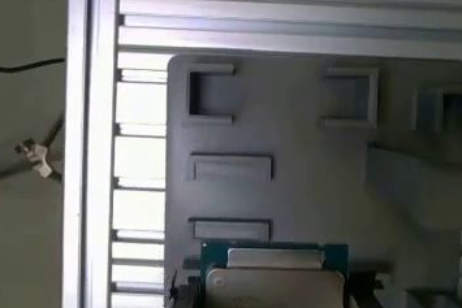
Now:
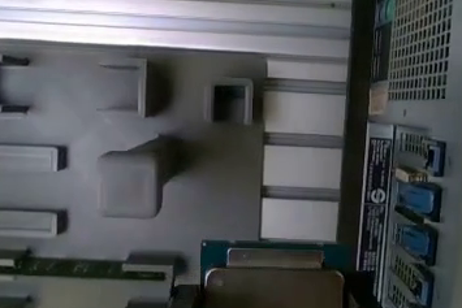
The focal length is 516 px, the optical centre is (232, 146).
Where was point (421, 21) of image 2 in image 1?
out of view
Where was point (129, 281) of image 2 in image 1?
hidden
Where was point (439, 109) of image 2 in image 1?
out of view
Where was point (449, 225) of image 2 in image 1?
out of view
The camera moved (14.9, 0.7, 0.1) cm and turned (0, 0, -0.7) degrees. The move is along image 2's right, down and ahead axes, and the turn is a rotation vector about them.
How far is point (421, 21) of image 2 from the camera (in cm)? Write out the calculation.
Match in image 1: out of view, so can't triangulate
Depth ~ 26.5 cm
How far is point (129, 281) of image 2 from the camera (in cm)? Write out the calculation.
Match in image 1: hidden, so can't triangulate
Depth ~ 35.2 cm
